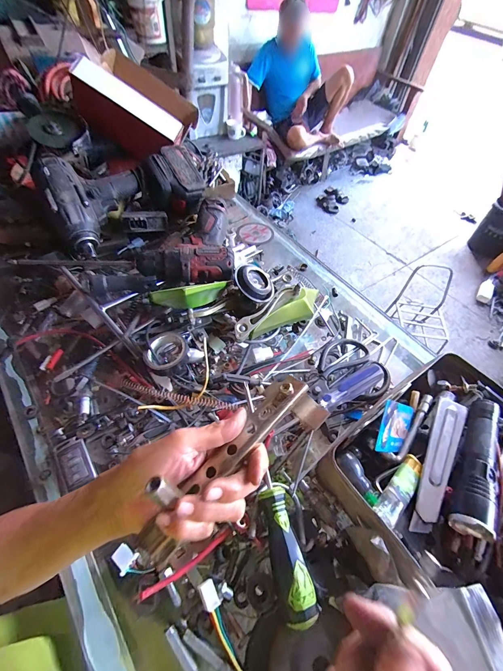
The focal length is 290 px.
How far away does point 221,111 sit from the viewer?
1825 mm

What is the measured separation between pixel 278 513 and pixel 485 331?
2165 millimetres

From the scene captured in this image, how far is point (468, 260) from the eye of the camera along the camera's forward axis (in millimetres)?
2345

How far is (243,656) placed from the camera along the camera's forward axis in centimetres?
25.5

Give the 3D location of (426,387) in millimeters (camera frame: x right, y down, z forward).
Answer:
(231, 68, 382)

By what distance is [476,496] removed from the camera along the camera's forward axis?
27.2cm

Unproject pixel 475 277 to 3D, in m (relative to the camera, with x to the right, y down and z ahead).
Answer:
(1.707, -0.443, 2.209)

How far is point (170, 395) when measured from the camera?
362 mm

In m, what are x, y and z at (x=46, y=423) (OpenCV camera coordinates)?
(-0.255, 0.109, 0.360)

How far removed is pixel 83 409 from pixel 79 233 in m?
0.273

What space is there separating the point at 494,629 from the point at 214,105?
2413 millimetres

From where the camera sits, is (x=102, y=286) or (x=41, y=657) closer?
(x=41, y=657)

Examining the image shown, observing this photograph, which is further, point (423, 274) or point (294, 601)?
point (423, 274)

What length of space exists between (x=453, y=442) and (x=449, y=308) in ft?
6.530

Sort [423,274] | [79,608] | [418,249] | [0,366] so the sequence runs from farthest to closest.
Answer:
[418,249] → [423,274] → [0,366] → [79,608]

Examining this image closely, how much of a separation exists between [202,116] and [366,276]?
1553 millimetres

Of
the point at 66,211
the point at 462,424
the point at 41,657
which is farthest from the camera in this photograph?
the point at 66,211

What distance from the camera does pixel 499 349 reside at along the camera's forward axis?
5.838 ft

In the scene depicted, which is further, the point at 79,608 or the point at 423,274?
the point at 423,274

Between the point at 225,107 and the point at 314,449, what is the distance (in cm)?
223.5

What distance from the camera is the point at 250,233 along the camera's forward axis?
1.975 ft

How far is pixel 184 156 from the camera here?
575mm

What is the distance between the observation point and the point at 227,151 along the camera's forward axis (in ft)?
6.516
